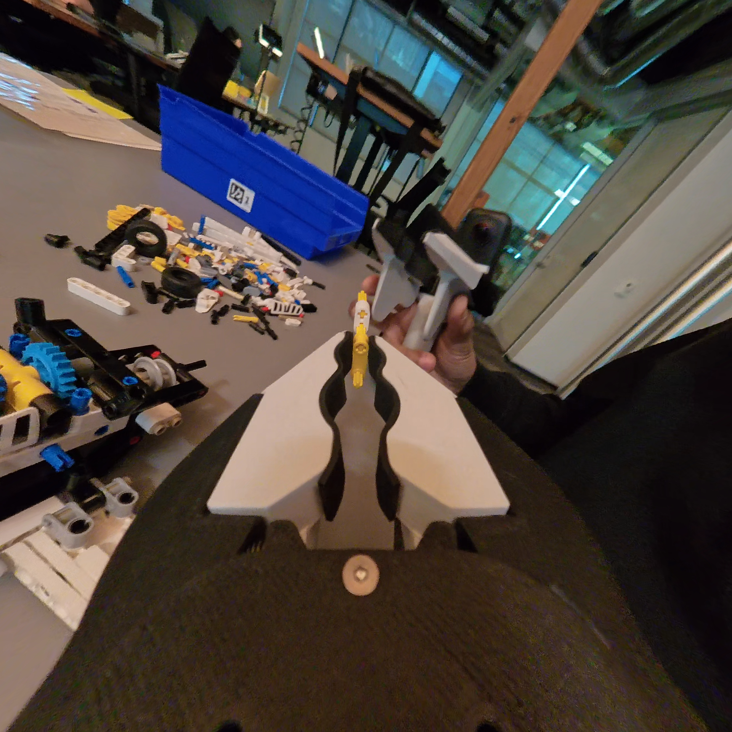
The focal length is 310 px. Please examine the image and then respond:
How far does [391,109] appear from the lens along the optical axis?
1382 millimetres

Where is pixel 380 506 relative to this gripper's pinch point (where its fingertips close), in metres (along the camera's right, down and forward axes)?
(0.009, 0.105, 0.045)

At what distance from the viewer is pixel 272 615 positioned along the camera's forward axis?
0.150ft

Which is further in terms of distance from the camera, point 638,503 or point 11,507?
point 638,503

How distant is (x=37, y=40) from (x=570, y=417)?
316.9 centimetres

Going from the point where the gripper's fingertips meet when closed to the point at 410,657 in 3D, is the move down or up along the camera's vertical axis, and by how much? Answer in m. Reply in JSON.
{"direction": "down", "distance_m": 0.054}

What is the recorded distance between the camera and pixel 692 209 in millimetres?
2282

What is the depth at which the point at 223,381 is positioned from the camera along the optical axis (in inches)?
8.46

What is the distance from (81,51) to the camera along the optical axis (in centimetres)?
192.1

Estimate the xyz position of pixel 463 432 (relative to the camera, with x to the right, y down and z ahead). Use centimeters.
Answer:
(2.6, 1.8, 8.3)

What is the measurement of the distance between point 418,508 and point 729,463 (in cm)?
23.9

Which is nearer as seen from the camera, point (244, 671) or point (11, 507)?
point (244, 671)

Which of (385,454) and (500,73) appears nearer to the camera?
(385,454)

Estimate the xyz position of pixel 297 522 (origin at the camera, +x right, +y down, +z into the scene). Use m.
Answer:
(-0.015, 0.034, 0.067)

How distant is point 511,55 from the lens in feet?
11.822

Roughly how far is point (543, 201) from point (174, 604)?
6019 mm

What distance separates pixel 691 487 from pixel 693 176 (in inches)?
128.79

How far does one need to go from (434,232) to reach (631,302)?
3.344m

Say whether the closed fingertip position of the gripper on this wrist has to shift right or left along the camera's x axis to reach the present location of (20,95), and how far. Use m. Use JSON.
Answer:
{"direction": "left", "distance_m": 0.477}

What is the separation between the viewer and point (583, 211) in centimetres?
329.6

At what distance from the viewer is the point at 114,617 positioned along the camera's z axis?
0.049 metres

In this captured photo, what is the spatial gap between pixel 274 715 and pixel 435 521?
0.039 metres

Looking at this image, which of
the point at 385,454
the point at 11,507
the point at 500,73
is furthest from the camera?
the point at 500,73

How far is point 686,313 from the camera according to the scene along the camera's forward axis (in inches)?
88.81

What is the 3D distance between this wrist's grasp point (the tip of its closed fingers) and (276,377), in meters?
0.120

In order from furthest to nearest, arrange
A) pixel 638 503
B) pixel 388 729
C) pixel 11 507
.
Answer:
1. pixel 638 503
2. pixel 11 507
3. pixel 388 729

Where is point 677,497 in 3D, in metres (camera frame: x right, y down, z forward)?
(0.197, 0.083, 0.194)
